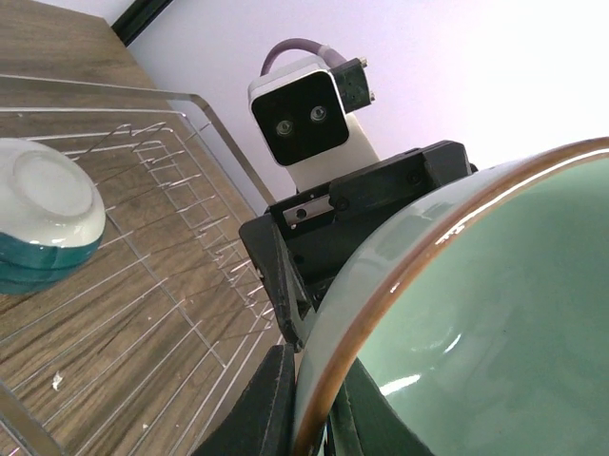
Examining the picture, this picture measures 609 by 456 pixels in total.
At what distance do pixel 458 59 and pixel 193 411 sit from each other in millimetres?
633

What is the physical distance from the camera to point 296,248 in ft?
0.708

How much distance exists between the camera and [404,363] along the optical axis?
0.400 feet

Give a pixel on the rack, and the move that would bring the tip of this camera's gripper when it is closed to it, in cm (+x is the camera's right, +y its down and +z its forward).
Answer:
[172, 286], offset (-16.0, 3.0, 34.3)

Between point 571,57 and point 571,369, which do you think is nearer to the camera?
point 571,369

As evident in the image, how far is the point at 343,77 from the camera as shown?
18.0 centimetres

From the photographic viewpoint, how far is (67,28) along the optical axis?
52.4 centimetres

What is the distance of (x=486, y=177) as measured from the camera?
6.9 cm

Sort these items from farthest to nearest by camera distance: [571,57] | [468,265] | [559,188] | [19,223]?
[571,57], [19,223], [468,265], [559,188]

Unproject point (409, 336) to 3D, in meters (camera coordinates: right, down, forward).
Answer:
(0.033, 0.034, 0.121)

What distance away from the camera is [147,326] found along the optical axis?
0.381 meters

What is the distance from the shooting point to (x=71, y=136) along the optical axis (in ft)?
1.389

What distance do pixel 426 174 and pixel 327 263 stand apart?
7.3 cm

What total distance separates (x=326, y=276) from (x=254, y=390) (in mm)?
149

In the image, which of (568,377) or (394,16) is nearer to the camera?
(568,377)

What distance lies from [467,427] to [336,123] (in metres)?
0.141

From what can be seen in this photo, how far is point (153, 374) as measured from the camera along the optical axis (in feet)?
1.167

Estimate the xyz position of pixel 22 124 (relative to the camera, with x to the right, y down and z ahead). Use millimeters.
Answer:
(-293, -109, 377)
